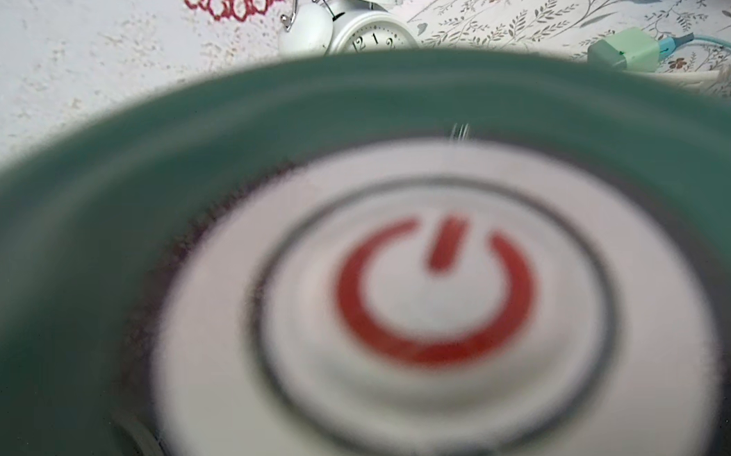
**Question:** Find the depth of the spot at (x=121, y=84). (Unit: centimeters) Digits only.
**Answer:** 50.6

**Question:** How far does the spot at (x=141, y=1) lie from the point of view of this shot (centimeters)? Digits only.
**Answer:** 49.1

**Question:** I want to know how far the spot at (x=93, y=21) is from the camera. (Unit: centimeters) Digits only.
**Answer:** 47.9

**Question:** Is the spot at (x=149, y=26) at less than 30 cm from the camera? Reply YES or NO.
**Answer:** NO

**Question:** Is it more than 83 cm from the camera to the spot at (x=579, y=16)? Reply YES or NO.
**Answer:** NO

